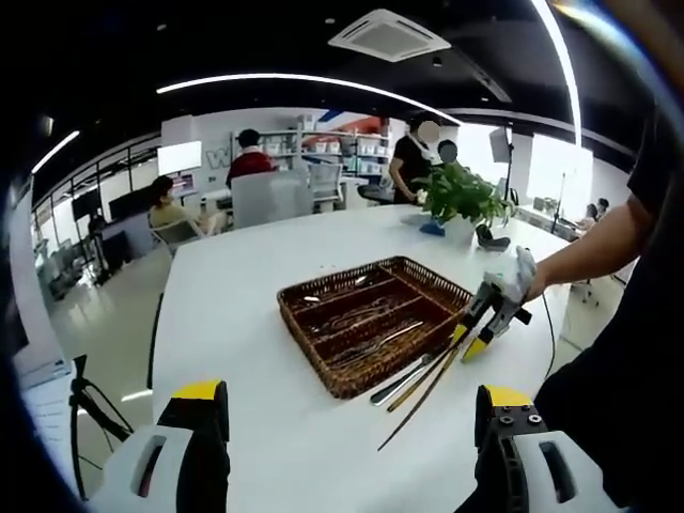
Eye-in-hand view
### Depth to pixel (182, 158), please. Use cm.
200.9 cm or so.

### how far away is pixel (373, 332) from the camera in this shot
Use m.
I'd estimate 0.392 m.

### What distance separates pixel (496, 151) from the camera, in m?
The depth is 1.696 m.

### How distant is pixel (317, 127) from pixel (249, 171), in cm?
Estimated: 406.5 cm.

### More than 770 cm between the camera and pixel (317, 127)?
no

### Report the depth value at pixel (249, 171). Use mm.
Its depth is about 1847 mm.

